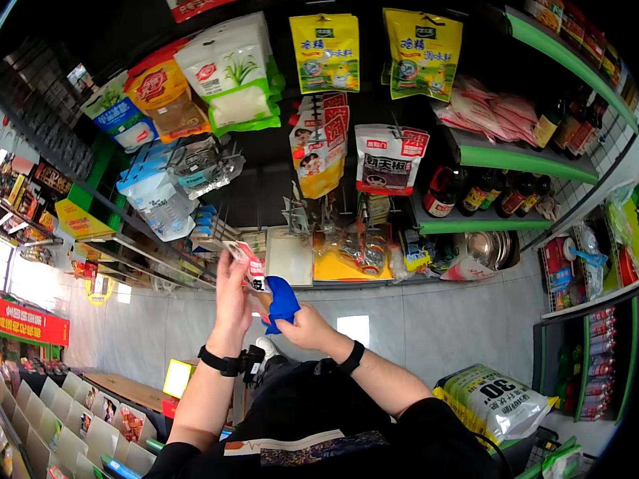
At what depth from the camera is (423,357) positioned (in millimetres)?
1181

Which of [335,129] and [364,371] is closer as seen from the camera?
[364,371]

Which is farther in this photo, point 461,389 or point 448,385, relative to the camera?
point 448,385

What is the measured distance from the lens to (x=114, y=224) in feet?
1.786

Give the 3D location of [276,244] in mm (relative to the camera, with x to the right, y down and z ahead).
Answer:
(-237, 28, 1336)

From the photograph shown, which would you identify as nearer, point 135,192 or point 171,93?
point 171,93

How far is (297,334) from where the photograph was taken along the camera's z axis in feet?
1.230

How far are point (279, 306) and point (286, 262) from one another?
0.930m

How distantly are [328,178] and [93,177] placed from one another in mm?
664

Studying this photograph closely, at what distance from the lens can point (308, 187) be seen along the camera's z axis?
636mm

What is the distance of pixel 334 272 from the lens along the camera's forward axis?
4.109ft

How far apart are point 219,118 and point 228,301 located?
34.0 centimetres

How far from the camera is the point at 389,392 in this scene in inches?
13.52

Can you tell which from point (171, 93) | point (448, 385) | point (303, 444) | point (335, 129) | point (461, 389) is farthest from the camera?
point (448, 385)

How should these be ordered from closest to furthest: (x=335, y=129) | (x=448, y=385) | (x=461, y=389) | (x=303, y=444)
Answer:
(x=303, y=444) → (x=335, y=129) → (x=461, y=389) → (x=448, y=385)

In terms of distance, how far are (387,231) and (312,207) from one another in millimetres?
476

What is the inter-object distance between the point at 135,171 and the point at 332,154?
551 mm

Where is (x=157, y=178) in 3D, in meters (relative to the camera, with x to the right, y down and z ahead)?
(-0.440, -0.171, 0.555)

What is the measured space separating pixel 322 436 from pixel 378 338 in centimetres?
116.1

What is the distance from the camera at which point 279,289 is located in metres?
0.386

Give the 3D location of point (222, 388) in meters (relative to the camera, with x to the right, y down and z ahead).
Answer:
(-0.149, 0.240, 0.318)

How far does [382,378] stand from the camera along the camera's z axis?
0.356 metres

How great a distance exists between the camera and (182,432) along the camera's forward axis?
0.238m
